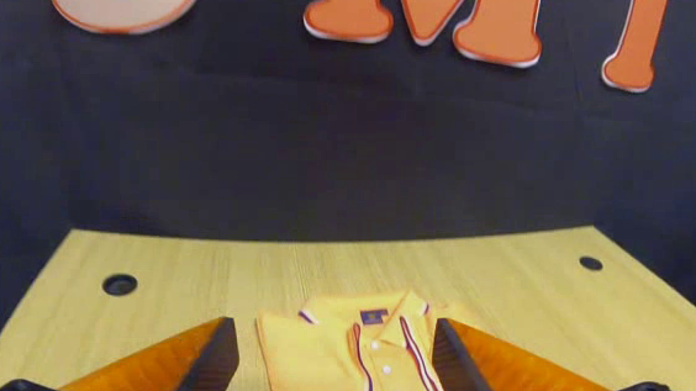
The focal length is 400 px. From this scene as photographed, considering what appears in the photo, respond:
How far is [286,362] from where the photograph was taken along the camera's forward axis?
40.6 cm

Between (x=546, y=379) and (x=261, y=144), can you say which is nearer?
(x=546, y=379)

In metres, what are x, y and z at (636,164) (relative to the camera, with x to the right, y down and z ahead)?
(0.625, -0.058, 0.688)

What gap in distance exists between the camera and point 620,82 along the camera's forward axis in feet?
1.826

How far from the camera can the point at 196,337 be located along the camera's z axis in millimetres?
130

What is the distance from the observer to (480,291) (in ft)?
1.832

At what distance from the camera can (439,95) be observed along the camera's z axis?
567 millimetres

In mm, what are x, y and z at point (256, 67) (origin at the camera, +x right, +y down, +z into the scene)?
(-124, -196, 497)

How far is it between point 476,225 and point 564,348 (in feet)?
1.067

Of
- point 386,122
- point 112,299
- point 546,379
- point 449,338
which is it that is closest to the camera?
point 546,379

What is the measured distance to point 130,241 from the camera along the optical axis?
58.1cm

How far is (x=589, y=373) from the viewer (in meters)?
0.383

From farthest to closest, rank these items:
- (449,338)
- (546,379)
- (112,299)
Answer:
(112,299)
(449,338)
(546,379)

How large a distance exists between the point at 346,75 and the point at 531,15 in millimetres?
304

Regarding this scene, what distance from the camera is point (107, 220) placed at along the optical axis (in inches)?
22.37

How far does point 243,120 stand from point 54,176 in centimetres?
33.3

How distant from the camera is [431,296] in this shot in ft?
1.791

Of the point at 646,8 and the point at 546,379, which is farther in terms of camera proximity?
the point at 646,8

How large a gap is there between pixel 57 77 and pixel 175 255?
0.360m

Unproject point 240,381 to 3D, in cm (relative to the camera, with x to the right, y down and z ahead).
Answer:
(-11.4, 23.4, 37.7)

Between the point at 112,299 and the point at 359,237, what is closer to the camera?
the point at 112,299

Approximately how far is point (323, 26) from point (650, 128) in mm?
704

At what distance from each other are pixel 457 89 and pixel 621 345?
507mm
